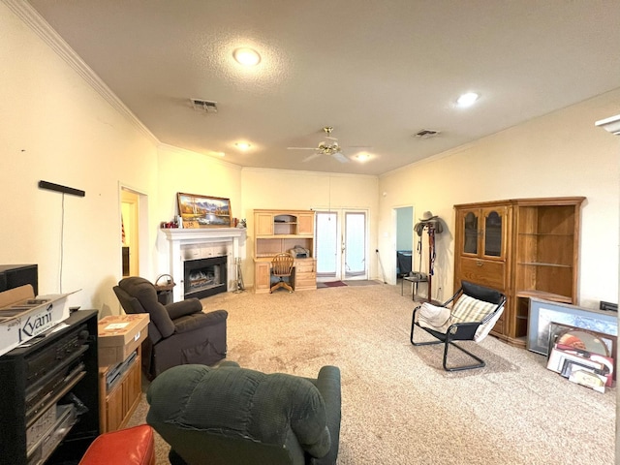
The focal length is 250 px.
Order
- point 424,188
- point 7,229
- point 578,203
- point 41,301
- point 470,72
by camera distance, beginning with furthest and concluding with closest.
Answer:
point 424,188 → point 578,203 → point 470,72 → point 7,229 → point 41,301

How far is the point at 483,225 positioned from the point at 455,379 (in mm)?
2246

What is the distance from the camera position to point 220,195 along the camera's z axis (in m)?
5.65

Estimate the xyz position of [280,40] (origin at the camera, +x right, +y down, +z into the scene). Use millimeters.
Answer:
(-229, -1490, 1938)

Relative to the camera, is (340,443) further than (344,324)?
No

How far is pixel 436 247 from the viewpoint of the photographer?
507 centimetres

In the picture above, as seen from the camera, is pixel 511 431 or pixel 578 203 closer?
pixel 511 431

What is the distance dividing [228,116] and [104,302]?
8.66ft

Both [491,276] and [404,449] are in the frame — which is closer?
[404,449]

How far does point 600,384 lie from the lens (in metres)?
2.36

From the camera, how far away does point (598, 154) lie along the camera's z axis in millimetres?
2793

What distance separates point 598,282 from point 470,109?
2444 millimetres

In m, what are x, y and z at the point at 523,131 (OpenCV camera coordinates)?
(2.95, -1.40, 3.45)

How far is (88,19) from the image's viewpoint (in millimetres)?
1767

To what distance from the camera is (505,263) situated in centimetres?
337

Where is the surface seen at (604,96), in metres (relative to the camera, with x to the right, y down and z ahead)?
(3.15, -1.46, 2.68)

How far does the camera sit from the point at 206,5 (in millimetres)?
1644

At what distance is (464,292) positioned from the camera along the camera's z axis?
11.6 feet

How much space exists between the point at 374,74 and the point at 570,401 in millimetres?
3432

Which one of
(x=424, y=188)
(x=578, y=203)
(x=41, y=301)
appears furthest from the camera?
(x=424, y=188)

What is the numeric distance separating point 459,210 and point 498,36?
8.93ft

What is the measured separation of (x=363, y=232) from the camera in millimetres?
7270

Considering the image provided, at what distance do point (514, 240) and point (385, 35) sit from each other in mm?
3019
